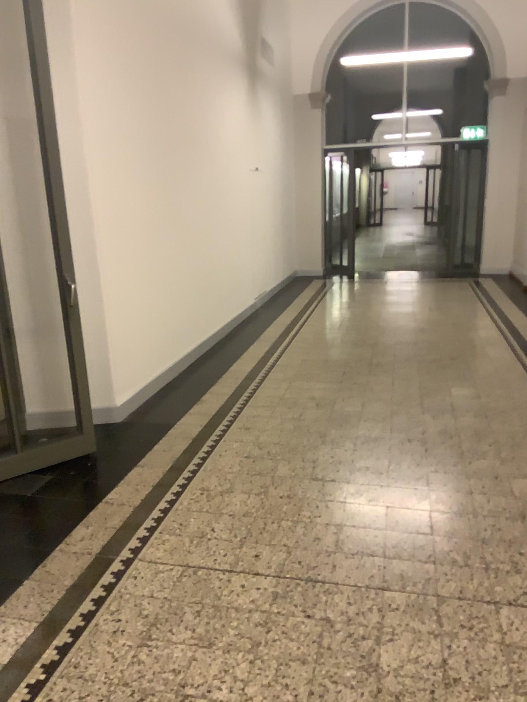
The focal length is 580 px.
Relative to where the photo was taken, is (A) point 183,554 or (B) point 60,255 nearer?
(A) point 183,554

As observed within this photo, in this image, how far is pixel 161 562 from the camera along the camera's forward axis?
2398mm

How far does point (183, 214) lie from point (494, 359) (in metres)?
2.92

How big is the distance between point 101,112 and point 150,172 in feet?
2.45

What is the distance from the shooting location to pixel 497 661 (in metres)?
1.85

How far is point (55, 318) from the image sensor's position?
3.74 meters

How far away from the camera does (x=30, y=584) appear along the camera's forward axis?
228cm

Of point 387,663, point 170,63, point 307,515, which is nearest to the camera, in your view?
point 387,663

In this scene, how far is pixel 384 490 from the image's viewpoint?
2908 mm

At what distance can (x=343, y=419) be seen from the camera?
3.83 meters

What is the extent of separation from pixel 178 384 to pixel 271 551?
7.81 feet

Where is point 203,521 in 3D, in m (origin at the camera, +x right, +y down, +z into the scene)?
(-0.28, 0.83, 2.70)

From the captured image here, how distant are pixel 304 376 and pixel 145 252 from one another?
5.20 feet

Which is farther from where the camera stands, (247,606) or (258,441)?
(258,441)

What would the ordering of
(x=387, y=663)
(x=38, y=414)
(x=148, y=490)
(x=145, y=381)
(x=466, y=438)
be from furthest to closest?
(x=145, y=381) → (x=38, y=414) → (x=466, y=438) → (x=148, y=490) → (x=387, y=663)

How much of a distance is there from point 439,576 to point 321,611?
0.51 meters

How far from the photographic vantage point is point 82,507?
2.85 metres

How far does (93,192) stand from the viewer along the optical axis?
3.54m

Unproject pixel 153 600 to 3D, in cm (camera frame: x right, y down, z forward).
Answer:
(-41, 97, 217)

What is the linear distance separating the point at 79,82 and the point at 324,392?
261 centimetres

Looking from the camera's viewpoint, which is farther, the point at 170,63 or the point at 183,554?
the point at 170,63

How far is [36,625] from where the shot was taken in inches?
80.9

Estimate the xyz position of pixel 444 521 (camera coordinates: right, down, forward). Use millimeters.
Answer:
(826, 806, 2619)
